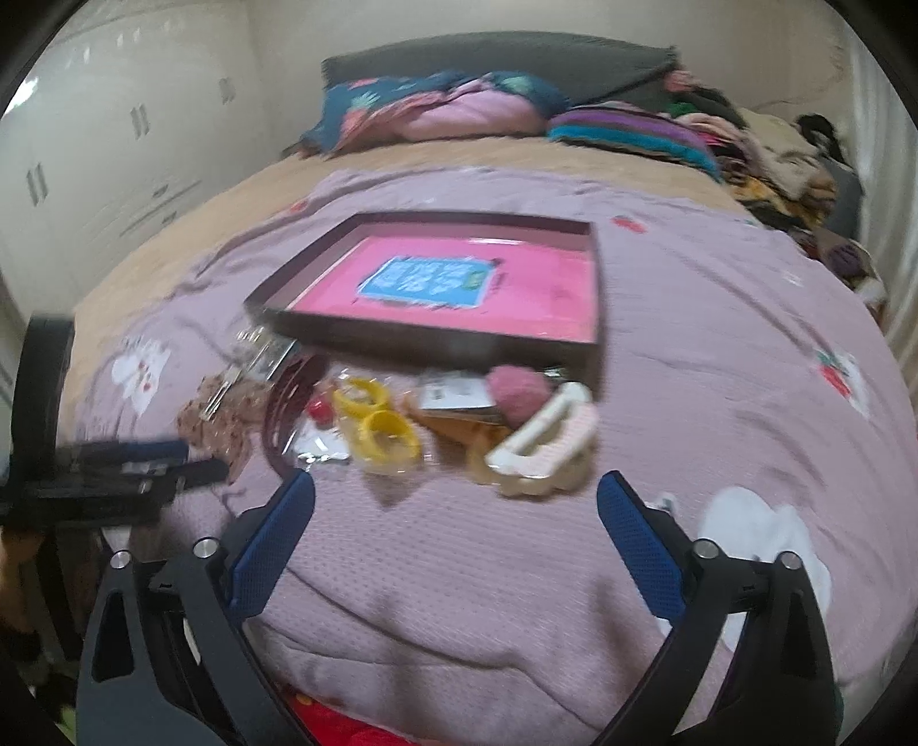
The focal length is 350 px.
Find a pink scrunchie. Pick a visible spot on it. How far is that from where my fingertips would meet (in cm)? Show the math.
Where the fingertips would meet: pixel (459, 474), depth ≈ 12.9 cm
Pink scrunchie: pixel (517, 391), depth ≈ 20.5 cm
Forward = object depth - fingertip depth = 20.5 - 12.9 = 7.6 cm
Right of the fingertips ≈ 3.5 cm
Down from the fingertips ≈ -2.9 cm
Total distance = √(forward² + right² + down²) = √(7.6² + 3.5² + (-2.9)²) = 8.9 cm
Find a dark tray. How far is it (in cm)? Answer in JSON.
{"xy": [424, 339], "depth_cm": 23.8}
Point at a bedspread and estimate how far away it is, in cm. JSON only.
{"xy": [718, 345], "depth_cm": 24.5}
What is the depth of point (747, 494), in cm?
15.5
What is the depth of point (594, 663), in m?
0.116
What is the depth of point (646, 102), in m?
1.262
